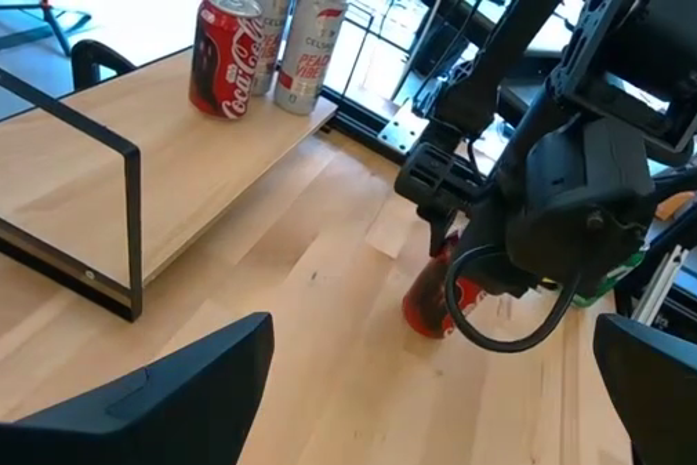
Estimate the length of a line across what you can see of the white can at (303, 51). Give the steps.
Actual span: about 5.1 cm
Endpoints: (287, 46), (329, 60)
Span in pixels = sqrt((329 - 287)^2 + (60 - 46)^2) = 44 px
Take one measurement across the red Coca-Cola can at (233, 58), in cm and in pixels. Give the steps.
Actual span: about 6.4 cm
Endpoints: (194, 54), (257, 61)
Span in pixels = sqrt((257 - 194)^2 + (61 - 54)^2) = 63 px
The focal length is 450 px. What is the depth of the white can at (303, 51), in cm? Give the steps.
Distance = focal length * actual span / span in pixels = 450 * 5.1 / 44 = 52.2 cm
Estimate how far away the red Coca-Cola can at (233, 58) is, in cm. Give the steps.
Distance = focal length * actual span / span in pixels = 450 * 6.4 / 63 = 45.7 cm
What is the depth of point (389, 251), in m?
0.548
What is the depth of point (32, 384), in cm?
31.2
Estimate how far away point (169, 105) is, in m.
0.493
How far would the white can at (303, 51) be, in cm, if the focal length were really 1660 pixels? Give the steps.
Distance = focal length * actual span / span in pixels = 1660 * 5.1 / 44 = 192.4 cm
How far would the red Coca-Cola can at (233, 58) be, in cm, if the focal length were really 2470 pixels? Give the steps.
Distance = focal length * actual span / span in pixels = 2470 * 6.4 / 63 = 250.9 cm
